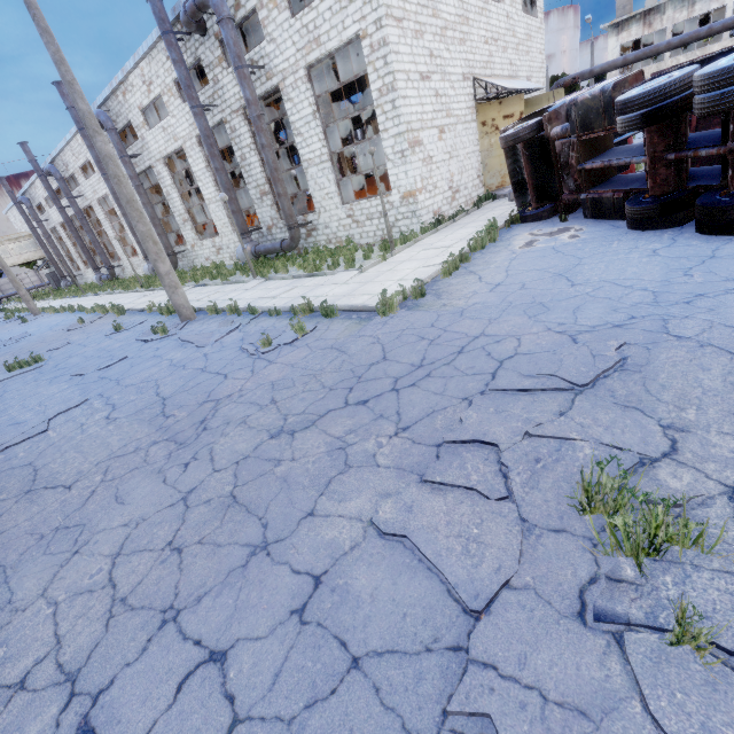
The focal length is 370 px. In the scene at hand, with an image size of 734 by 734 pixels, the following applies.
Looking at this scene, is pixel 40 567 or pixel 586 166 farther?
pixel 586 166

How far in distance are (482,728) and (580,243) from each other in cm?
909

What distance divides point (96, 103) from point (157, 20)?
37.7 feet

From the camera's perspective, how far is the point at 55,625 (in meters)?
2.92

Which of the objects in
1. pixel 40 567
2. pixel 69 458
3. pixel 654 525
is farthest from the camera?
pixel 69 458

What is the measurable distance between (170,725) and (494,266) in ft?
28.7

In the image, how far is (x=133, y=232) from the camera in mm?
27656

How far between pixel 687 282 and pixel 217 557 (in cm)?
694

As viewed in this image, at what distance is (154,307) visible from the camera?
15.1m

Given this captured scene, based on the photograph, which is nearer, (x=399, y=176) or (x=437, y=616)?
(x=437, y=616)

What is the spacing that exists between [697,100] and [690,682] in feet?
26.8

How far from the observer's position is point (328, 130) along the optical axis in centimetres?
3450

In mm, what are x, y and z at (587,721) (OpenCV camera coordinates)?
(1000, 1608, 1662)

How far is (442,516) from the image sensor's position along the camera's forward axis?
285 cm

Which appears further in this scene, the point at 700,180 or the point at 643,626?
the point at 700,180

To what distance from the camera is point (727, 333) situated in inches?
159

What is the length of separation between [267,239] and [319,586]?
20.8 meters

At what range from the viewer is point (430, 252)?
11.6m

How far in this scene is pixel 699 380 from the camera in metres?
3.45

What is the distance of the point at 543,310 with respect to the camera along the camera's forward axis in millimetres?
5762

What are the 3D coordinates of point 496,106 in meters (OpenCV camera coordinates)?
(6.20, -12.53, 17.62)

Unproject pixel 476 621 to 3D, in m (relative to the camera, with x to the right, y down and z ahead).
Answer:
(0.65, 1.52, 2.19)

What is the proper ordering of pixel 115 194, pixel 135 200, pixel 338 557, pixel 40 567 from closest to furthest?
pixel 338 557, pixel 40 567, pixel 135 200, pixel 115 194
